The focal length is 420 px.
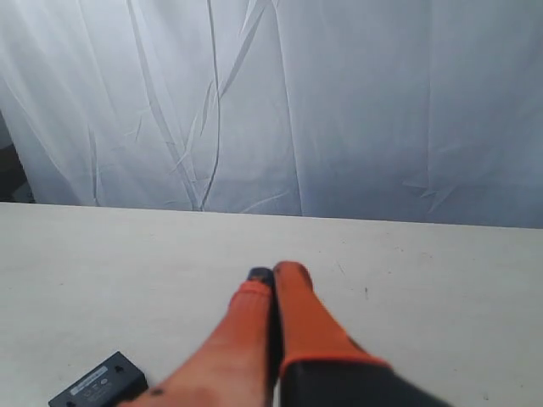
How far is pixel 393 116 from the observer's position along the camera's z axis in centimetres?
72.4

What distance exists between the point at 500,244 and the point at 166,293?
0.483 m

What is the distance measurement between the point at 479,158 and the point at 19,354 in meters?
0.738

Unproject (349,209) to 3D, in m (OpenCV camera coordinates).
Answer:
(0.160, 0.047, 0.839)

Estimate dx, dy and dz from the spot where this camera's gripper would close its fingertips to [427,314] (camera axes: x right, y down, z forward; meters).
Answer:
(0.187, 0.121, 0.387)

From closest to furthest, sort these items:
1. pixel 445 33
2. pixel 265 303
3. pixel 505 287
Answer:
pixel 265 303
pixel 505 287
pixel 445 33

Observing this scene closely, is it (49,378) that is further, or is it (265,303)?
(49,378)

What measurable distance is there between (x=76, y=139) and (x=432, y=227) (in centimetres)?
80.3

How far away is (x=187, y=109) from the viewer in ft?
2.818

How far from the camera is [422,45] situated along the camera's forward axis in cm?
65.5

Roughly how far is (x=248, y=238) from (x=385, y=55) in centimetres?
37.4

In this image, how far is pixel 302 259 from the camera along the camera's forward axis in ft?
2.075

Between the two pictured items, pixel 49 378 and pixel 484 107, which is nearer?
pixel 49 378

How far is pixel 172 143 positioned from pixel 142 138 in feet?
0.250

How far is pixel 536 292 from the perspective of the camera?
51.5 cm

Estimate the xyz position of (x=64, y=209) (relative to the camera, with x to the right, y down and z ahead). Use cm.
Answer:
(-43.2, 5.1, 88.3)

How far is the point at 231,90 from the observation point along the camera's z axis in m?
0.803

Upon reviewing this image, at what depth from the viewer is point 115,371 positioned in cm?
46.1

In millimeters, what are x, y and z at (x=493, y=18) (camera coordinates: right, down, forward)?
(321, -241, 607)

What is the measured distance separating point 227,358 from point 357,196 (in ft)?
2.521

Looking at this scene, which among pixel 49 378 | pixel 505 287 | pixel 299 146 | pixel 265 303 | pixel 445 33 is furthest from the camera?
pixel 299 146

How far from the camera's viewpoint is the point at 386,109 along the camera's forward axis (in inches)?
28.43

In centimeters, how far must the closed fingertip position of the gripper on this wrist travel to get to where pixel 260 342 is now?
4.2

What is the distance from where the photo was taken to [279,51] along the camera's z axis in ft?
2.408

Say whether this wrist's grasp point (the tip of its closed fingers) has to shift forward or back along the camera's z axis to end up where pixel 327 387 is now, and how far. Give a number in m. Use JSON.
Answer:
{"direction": "back", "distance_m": 0.057}

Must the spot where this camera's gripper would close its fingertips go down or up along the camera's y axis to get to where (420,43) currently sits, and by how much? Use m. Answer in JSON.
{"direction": "up", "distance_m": 0.254}

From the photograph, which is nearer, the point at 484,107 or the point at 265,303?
the point at 265,303
